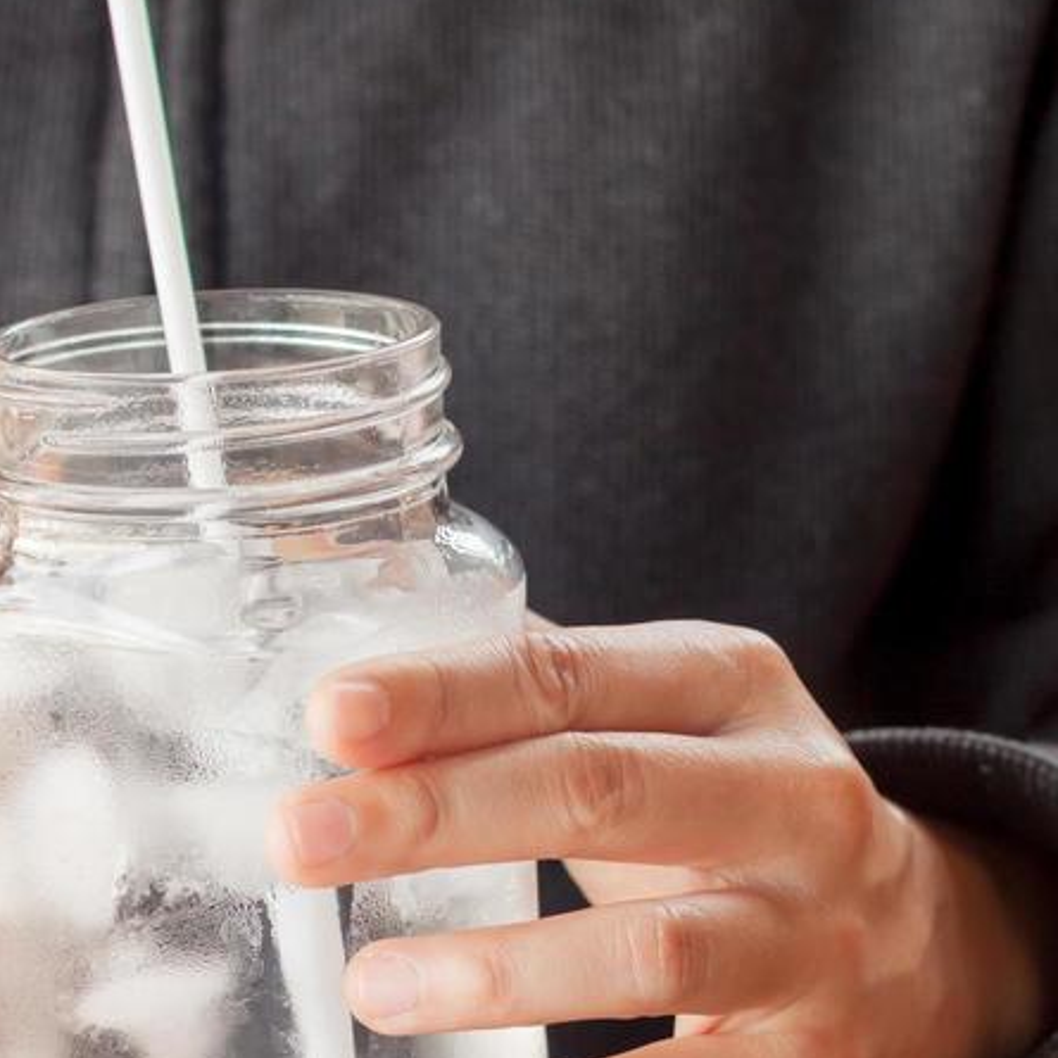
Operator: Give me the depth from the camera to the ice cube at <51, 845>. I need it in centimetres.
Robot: 51.5 cm
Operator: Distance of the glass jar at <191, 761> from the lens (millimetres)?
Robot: 502 mm
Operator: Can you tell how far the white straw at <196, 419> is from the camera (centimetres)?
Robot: 50.5 cm
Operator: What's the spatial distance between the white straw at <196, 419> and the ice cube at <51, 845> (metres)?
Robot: 0.062 m
